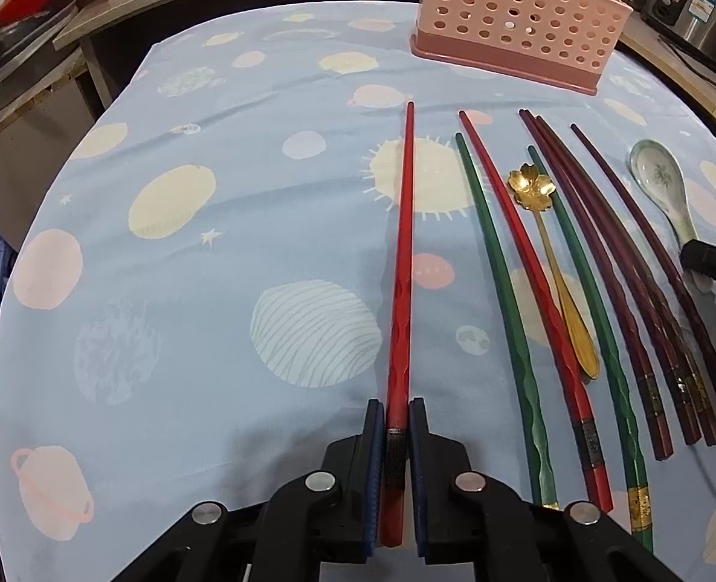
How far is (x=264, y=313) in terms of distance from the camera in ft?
0.479

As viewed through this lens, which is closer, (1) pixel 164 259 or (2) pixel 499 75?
(1) pixel 164 259

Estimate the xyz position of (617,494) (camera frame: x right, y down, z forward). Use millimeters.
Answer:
(102, 80, 104)

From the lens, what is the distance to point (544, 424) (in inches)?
4.82

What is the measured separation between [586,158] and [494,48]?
0.134m

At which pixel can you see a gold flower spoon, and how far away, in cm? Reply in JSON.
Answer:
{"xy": [551, 260], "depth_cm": 16.3}

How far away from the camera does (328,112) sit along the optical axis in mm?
219

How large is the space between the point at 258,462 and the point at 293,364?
3.9 centimetres

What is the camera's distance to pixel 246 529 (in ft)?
0.208

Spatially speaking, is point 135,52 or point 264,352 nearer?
point 264,352

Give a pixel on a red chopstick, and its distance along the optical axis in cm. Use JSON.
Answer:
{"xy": [403, 260], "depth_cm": 15.7}

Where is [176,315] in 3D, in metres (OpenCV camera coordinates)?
(-0.078, 0.009, 0.145)

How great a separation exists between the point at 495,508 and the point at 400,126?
8.27 inches

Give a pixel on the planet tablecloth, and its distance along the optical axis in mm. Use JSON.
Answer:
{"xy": [183, 284], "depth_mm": 153}

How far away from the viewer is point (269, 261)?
0.159 meters

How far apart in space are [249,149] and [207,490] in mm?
176

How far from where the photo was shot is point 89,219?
0.172 m

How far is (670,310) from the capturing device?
146 millimetres

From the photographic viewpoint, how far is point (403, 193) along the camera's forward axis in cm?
17.8
